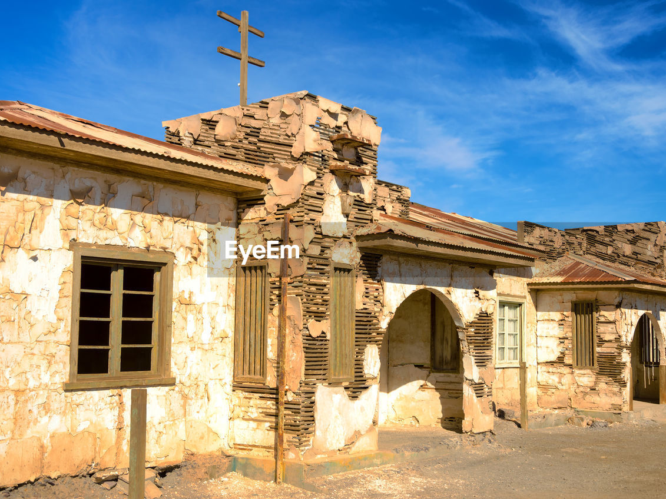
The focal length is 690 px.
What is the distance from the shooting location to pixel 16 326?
6449 millimetres

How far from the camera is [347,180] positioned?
348 inches

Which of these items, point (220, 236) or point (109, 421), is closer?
point (109, 421)

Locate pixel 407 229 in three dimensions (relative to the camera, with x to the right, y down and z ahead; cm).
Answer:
(104, -29, 964)

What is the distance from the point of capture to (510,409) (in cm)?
1342

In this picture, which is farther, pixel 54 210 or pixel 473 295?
pixel 473 295

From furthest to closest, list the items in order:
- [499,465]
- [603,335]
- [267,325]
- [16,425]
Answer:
[603,335]
[499,465]
[267,325]
[16,425]

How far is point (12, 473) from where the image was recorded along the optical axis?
20.7 feet

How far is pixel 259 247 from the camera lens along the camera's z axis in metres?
8.44

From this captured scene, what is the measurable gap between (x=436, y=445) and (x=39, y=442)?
5.71 metres

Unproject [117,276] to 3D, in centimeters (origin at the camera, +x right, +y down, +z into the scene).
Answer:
(-230, 29, 729)

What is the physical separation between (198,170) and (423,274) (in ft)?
13.4

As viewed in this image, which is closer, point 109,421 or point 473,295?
point 109,421

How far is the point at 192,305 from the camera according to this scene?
8.03m

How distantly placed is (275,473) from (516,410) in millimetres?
7245

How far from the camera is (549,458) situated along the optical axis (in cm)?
1036

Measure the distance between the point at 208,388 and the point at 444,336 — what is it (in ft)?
17.4

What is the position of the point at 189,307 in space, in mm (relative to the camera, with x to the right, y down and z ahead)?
(-1674, 678, 7994)

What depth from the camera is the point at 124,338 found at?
1037 cm

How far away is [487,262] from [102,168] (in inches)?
257

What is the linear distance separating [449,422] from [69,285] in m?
7.26

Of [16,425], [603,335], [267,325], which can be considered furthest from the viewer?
[603,335]

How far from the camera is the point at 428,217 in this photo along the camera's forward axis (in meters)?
14.3
